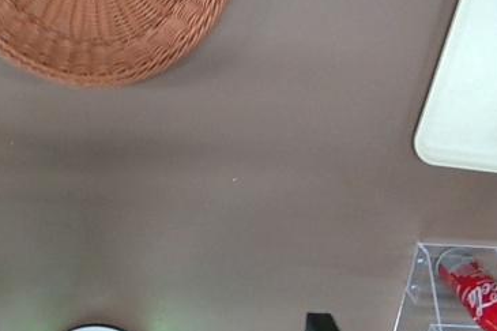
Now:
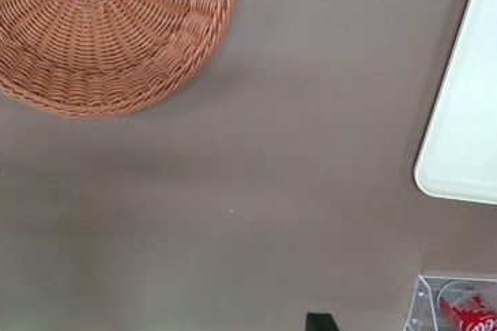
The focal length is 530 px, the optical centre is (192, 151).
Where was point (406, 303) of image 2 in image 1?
[405, 269]
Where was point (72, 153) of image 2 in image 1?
[79, 123]
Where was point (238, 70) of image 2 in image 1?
[241, 40]
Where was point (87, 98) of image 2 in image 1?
[93, 68]
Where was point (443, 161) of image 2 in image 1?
[442, 129]
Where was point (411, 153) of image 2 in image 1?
[412, 121]
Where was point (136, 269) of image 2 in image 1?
[142, 237]
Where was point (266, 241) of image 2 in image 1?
[268, 210]
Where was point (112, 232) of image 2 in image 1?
[118, 201]
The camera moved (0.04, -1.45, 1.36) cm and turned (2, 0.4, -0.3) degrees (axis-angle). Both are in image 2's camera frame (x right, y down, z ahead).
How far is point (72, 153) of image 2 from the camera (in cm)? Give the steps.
Match in image 1: (79, 123)
Lens distortion: small
Corrected for the turn = (79, 123) rotated by (-2, -0.4, 0.3) degrees = (75, 141)
Disparity in y = 141 − 153 = -12 px
Pixels from centre = 141 − 151 = -10 px
Depth = (focal length × move down − pixels from centre × move ahead) ÷ disparity = (530 × (-1.45) − (-10) × 1.36) ÷ (-12) = (-768.5 − (-13.6)) ÷ (-12) = -754.9 ÷ (-12) = 62.9 cm
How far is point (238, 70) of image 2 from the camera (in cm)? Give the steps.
Match in image 1: (241, 40)
Lens distortion: small
Corrected for the turn = (241, 40) rotated by (-2, -0.4, 0.3) degrees = (237, 59)
Disparity in y = 59 − 70 = -11 px
Pixels from centre = 59 − 151 = -92 px
Depth = (focal length × move down − pixels from centre × move ahead) ÷ disparity = (530 × (-1.45) − (-92) × 1.36) ÷ (-11) = (-768.5 − (-125.12)) ÷ (-11) = -643.38 ÷ (-11) = 58.5 cm
